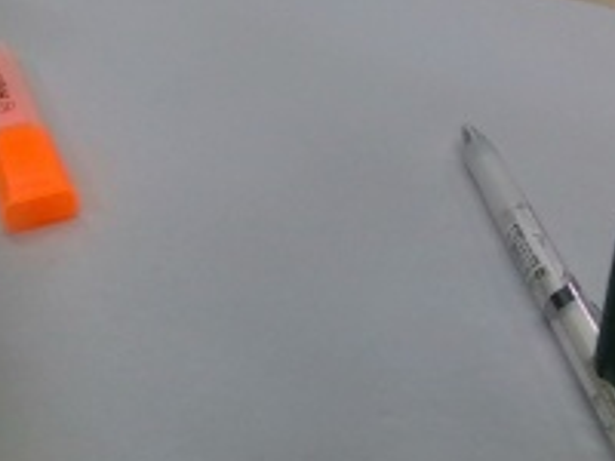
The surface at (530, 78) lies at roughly 12 inches from the camera.
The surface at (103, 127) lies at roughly 10 inches from the camera.
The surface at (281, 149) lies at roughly 10 inches from the camera.
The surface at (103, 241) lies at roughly 8 inches from the camera.
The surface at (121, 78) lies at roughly 11 inches from the camera.
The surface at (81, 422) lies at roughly 6 inches from the camera.
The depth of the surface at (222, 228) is 8 inches.
